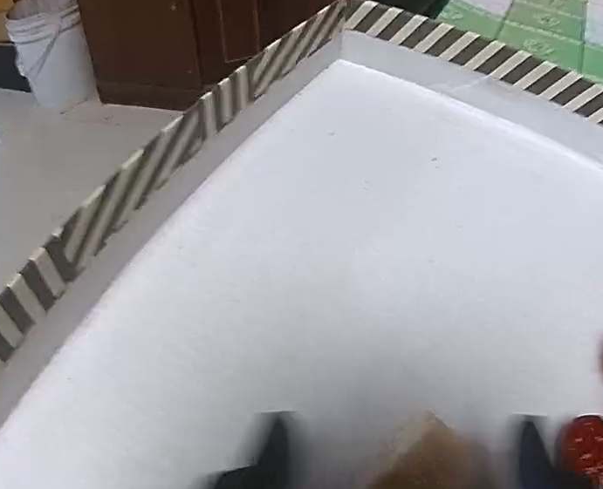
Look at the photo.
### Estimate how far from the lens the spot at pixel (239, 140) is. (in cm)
21.6 centimetres.

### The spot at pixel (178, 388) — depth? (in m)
0.154 metres.

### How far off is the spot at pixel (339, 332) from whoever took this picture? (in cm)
16.7 centimetres.

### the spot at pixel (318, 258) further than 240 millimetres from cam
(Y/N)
N.

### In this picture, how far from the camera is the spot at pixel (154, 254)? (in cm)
18.4 centimetres.

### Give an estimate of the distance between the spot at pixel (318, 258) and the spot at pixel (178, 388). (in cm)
6.5 centimetres.

